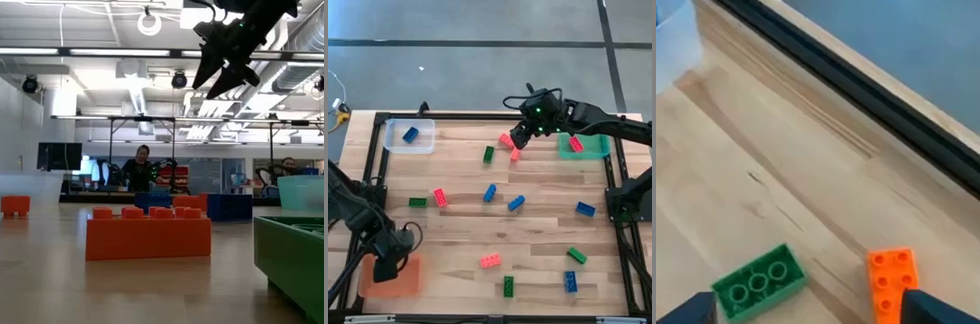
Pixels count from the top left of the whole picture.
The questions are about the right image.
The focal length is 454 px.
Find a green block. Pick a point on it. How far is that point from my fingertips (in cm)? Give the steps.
Where the fingertips would meet: pixel (814, 308), depth ≈ 10.9 cm
Green block: pixel (758, 282), depth ≈ 33.3 cm
Forward = object depth - fingertip depth = 33.3 - 10.9 = 22.4 cm
Right of the fingertips ≈ -1.9 cm
Down from the fingertips ≈ 2.0 cm
Total distance = sqrt(forward^2 + right^2 + down^2) = sqrt(22.4^2 + (-1.9)^2 + 2.0^2) = 22.6 cm
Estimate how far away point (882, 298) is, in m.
0.309
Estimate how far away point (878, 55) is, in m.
1.491
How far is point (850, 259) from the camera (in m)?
0.344
